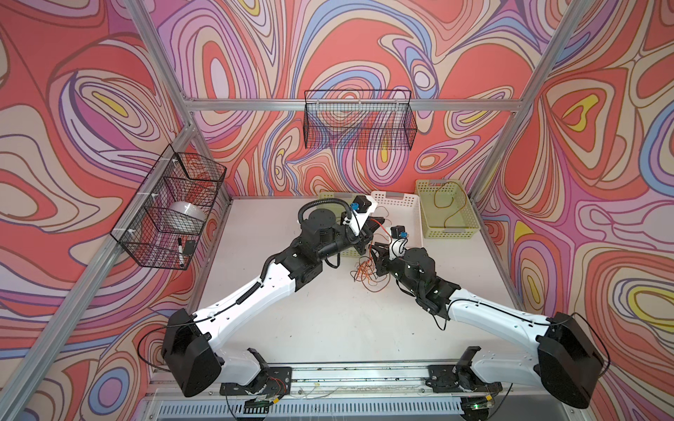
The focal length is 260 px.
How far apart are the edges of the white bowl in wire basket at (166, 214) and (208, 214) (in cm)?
10.2
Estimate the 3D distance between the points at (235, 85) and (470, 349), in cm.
110.6
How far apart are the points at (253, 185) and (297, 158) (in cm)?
26.7
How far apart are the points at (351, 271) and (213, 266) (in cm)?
53.9
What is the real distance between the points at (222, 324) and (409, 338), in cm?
61.7
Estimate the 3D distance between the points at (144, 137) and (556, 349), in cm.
106.9
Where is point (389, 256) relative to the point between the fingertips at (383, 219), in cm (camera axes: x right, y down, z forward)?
2.2, 10.0, 3.4
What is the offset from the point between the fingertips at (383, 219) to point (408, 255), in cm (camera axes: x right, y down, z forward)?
5.2, 8.7, -5.0
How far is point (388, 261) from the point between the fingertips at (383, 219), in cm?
12.2
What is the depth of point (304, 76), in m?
0.881
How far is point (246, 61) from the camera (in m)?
0.841
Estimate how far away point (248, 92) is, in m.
0.909
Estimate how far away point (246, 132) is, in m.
1.021
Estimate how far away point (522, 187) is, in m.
0.947
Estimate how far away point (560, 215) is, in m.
0.784
